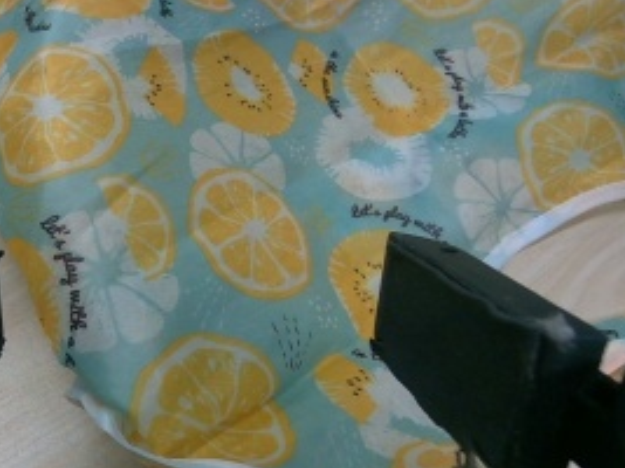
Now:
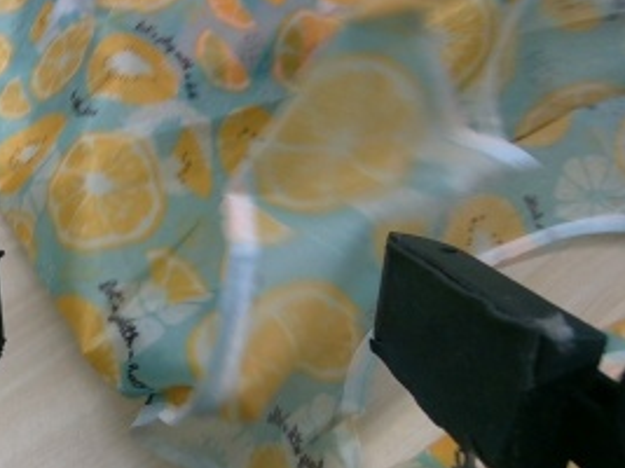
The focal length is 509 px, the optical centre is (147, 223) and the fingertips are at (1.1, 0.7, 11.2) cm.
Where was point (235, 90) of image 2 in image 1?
[215, 10]
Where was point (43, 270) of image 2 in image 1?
out of view
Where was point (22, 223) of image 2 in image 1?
out of view
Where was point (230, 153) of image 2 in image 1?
[208, 80]
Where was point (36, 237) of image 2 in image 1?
out of view
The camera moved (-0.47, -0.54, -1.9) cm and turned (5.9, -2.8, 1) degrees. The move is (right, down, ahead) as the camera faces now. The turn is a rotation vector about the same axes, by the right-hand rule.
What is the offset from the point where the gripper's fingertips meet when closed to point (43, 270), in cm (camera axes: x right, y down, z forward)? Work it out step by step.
In image 1: out of view, so can't triangulate
Depth ≈ 20.6 cm
Right of the camera = (x - centre x) * depth / focal length = (43 - 147) * 20.6 / 509 = -4.2 cm
Down from the camera = (y - centre y) * depth / focal length = (270 - 223) * 20.6 / 509 = 1.9 cm
Offset = (right, down, depth) - fingertips = (-4.2, 1.9, 20.6) - (1.1, 0.7, 11.2) = (-5.3, 1.2, 9.4) cm
Would the fingertips close on that exact spot? no
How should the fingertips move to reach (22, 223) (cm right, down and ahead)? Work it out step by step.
In image 1: out of view, so can't triangulate
Depth ≈ 22.4 cm
Right of the camera = (x - centre x) * depth / focal length = (22 - 147) * 22.4 / 509 = -5.5 cm
Down from the camera = (y - centre y) * depth / focal length = (223 - 223) * 22.4 / 509 = 0.0 cm
Offset = (right, down, depth) - fingertips = (-5.5, 0.0, 22.4) - (1.1, 0.7, 11.2) = (-6.6, -0.7, 11.2) cm
Would the fingertips close on that exact spot? no
